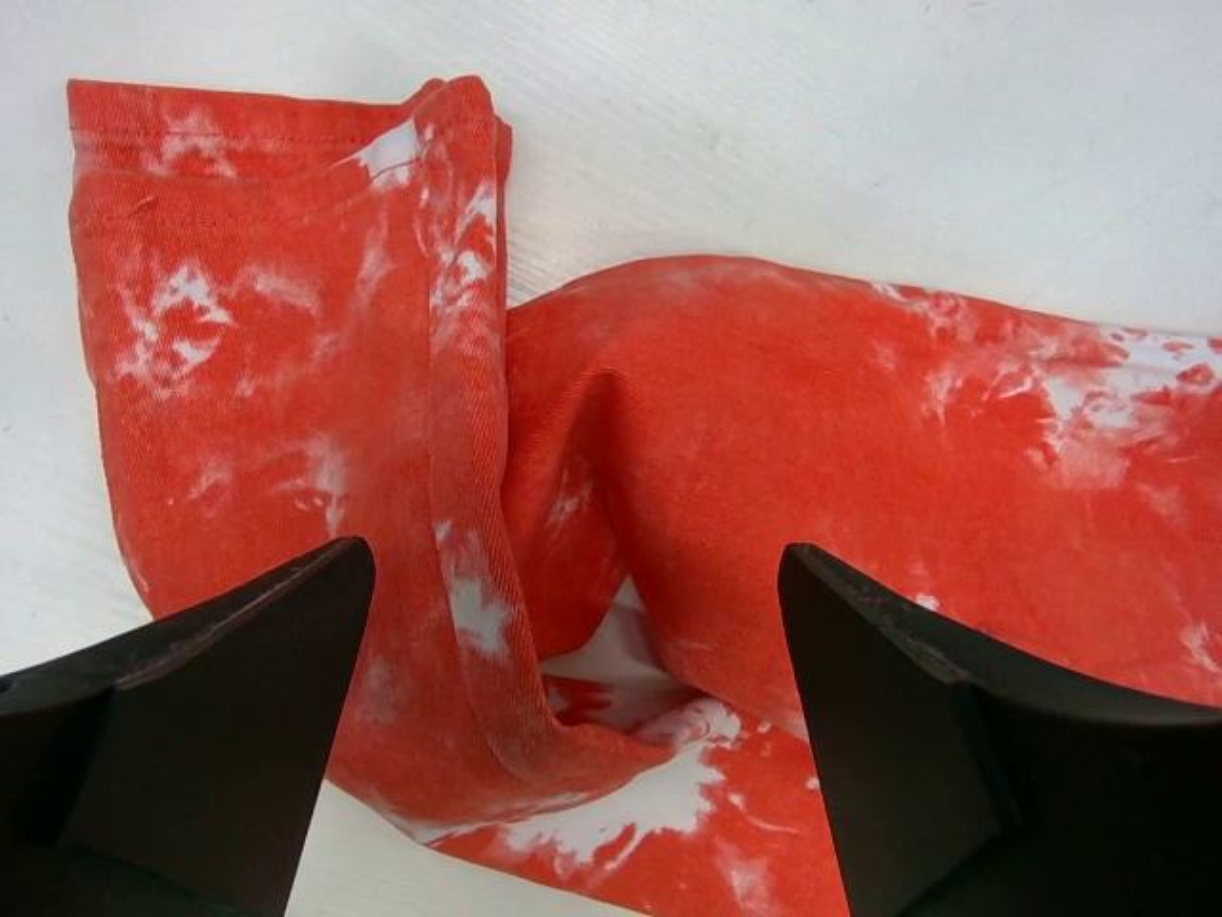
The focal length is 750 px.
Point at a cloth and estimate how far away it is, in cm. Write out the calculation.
Location: (579, 472)
Edge pixels: (481, 862), (693, 256)
Apparent size = √((693 - 481)² + (862 - 256)²) = 642 px
True size ≈ 20.7 cm
Depth = focal length × true size / apparent size = 750 × 20.7 / 642 = 24.2 cm
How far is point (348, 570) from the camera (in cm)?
14.0
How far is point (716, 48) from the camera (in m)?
0.266
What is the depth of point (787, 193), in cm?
27.2
